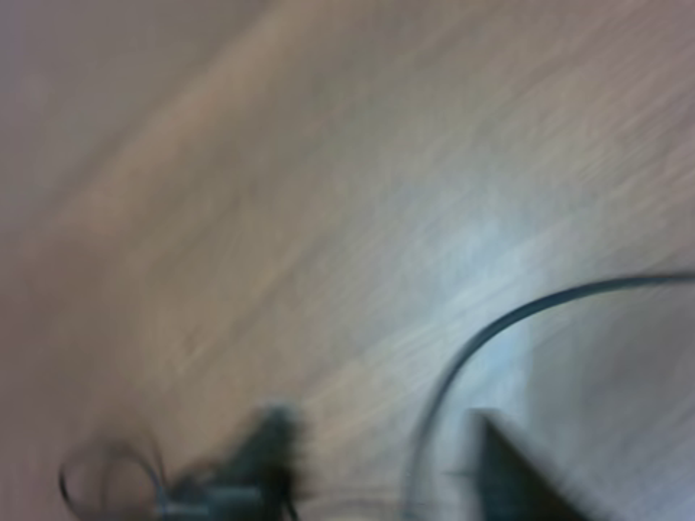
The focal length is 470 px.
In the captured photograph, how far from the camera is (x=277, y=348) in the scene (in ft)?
1.537

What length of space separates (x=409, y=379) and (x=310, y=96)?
0.303 metres

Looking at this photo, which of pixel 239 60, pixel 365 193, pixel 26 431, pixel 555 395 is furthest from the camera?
pixel 26 431

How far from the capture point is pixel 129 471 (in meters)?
0.516

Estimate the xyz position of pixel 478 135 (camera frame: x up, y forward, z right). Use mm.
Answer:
(114, 420, 120)

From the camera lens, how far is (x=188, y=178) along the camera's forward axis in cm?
53.8

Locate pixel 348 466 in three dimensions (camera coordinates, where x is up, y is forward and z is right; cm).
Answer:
(-18.7, 42.6, 0.2)

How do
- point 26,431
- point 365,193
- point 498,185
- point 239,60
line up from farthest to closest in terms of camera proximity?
1. point 26,431
2. point 239,60
3. point 365,193
4. point 498,185

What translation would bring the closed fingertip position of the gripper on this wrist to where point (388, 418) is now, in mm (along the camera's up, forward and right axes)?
(-107, 323, 29)

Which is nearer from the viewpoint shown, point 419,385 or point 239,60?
point 419,385

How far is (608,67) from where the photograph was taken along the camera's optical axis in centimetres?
38.3

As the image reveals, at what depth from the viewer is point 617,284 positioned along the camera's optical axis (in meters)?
0.360

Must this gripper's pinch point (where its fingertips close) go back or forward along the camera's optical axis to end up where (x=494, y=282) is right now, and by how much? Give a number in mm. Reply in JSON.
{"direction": "forward", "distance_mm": 303}

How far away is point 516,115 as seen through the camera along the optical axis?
40.9cm

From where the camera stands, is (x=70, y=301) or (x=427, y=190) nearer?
(x=427, y=190)

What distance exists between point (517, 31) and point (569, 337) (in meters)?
0.281

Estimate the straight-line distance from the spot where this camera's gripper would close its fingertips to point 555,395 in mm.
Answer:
327

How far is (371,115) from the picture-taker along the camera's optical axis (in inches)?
18.24

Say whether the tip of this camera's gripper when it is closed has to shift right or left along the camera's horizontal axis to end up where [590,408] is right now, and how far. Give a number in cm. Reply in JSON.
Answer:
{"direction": "right", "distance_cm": 18.5}

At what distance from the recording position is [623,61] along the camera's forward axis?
379mm

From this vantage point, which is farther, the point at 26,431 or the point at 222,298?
the point at 26,431

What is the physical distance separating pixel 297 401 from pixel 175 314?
0.555 feet

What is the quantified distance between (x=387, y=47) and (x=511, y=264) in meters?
0.251

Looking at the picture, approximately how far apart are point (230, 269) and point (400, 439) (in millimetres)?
240

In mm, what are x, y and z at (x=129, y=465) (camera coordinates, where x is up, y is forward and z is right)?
(-217, 517, -229)

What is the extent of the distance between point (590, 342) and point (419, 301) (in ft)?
0.479

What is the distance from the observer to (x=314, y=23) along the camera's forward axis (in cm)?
50.3
